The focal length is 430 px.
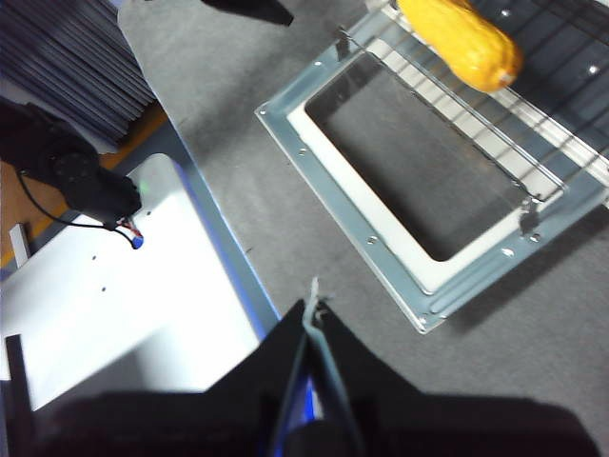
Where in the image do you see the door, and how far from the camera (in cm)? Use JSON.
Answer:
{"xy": [380, 229], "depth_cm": 36.3}

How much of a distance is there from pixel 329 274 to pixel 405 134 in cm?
15.8

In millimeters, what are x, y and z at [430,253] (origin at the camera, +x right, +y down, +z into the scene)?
(104, 23, 377)

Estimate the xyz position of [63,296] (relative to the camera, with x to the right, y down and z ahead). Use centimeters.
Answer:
(-31.4, 8.8, 54.5)

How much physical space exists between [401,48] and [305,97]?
104mm

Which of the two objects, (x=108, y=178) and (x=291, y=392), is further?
(x=108, y=178)

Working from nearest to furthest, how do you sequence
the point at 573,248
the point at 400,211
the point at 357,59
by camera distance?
the point at 573,248, the point at 400,211, the point at 357,59

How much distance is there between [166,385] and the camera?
439 millimetres

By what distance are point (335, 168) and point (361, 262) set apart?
0.298 feet

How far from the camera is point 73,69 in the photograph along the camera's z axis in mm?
1575

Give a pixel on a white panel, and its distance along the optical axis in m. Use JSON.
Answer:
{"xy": [105, 306], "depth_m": 0.510}

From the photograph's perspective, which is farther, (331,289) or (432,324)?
(331,289)

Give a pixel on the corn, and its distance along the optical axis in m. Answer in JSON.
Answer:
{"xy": [460, 43], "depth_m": 0.307}

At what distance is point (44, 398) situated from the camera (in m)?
0.499

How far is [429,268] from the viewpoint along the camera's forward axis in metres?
0.335

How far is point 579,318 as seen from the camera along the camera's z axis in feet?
1.034

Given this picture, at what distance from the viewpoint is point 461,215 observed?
37.7 centimetres

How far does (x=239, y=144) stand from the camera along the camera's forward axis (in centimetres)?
51.0

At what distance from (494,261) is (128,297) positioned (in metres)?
0.395

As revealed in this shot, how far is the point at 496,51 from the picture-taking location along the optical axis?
0.289 m
